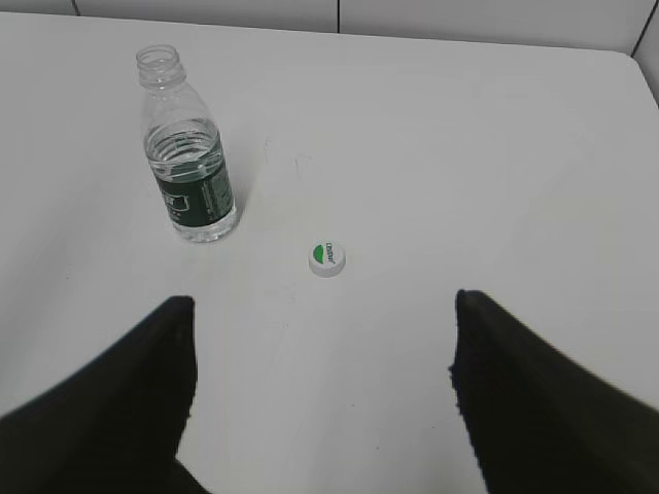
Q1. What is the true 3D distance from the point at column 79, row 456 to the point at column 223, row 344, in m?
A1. 0.33 metres

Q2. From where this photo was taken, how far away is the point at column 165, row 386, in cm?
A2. 10 centimetres

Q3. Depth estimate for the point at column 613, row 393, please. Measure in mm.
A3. 78 millimetres

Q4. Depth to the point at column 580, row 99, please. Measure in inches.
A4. 23 inches

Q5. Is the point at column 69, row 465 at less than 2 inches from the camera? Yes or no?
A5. no

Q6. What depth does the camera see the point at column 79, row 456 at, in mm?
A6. 67 millimetres

